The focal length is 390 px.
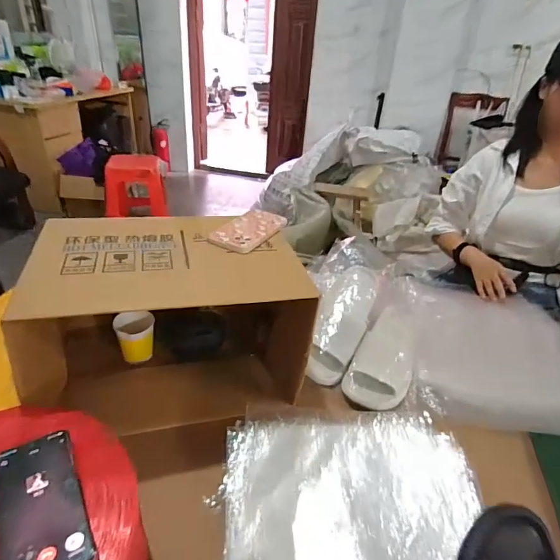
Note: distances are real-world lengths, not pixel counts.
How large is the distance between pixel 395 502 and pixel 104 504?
37.5 centimetres

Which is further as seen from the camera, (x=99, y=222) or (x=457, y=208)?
(x=457, y=208)

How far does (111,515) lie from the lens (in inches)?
15.76

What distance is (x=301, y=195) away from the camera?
1.488m

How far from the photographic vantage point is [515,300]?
1052mm

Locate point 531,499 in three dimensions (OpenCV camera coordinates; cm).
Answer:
(39.8, 34.8, 60.4)

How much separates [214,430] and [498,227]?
1.027 metres

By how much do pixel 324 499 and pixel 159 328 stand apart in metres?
0.438

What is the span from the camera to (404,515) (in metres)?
0.517

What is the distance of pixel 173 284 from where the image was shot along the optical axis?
580 millimetres

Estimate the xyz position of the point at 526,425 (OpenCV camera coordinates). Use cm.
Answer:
(43.5, 25.8, 67.9)

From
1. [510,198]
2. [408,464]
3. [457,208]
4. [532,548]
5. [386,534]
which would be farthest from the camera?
[457,208]

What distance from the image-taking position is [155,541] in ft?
1.687

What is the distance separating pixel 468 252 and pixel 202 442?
0.957 m

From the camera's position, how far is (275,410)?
26.32 inches

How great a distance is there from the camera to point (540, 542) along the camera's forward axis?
0.331m

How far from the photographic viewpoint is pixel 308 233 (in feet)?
3.904

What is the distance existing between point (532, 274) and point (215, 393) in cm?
101.5

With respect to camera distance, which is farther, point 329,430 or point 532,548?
point 329,430

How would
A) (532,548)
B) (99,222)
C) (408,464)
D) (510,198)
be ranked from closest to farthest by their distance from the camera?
(532,548), (408,464), (99,222), (510,198)

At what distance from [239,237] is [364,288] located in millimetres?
297

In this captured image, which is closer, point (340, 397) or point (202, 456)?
point (202, 456)

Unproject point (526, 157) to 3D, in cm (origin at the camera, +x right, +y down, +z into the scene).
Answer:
(73.4, -36.5, 116.8)
